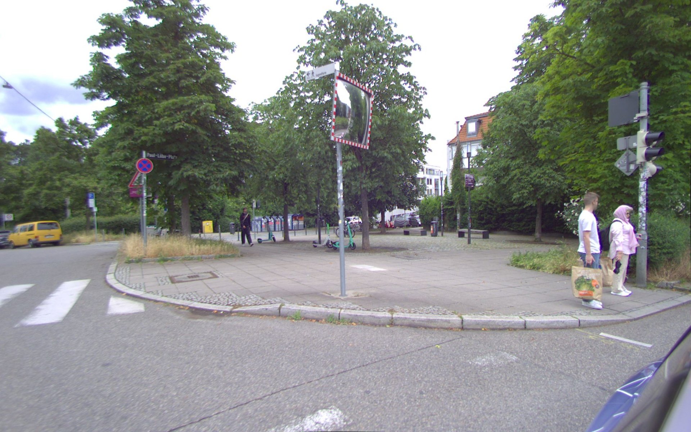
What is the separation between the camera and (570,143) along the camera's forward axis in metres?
10.4

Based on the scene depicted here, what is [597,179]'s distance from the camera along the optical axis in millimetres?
9277

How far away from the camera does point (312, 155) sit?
13.2 m

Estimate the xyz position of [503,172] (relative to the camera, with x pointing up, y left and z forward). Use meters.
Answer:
(2.07, -8.87, 19.51)

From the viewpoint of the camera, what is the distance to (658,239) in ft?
23.6

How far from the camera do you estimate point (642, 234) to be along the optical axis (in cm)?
639

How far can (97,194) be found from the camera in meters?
28.7

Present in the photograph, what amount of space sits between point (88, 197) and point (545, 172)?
30797mm

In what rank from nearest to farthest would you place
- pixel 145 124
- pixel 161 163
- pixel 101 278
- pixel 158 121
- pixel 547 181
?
pixel 101 278
pixel 158 121
pixel 145 124
pixel 161 163
pixel 547 181

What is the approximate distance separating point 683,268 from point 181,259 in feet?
40.0

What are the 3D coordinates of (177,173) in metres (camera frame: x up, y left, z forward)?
(1.06, 4.67, 10.25)

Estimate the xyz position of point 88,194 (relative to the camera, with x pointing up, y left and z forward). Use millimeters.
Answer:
(1254, 19038, 26967)

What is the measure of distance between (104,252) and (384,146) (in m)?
12.9

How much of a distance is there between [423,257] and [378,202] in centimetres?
2143

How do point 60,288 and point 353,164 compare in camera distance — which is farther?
point 353,164

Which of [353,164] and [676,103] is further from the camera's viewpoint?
[353,164]

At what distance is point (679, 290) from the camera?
21.8 ft

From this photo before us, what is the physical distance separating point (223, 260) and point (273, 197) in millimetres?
11120

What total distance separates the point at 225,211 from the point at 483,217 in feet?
89.8

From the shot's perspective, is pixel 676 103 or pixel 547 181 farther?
pixel 547 181

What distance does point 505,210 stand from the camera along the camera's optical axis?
92.1ft

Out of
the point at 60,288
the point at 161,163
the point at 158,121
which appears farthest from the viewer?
the point at 161,163

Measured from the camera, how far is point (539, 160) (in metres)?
18.8
